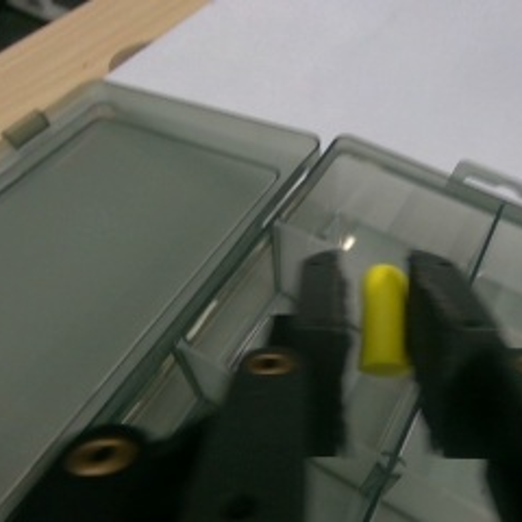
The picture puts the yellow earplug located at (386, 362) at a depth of 8.3cm.
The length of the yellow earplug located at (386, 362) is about 2.1cm.
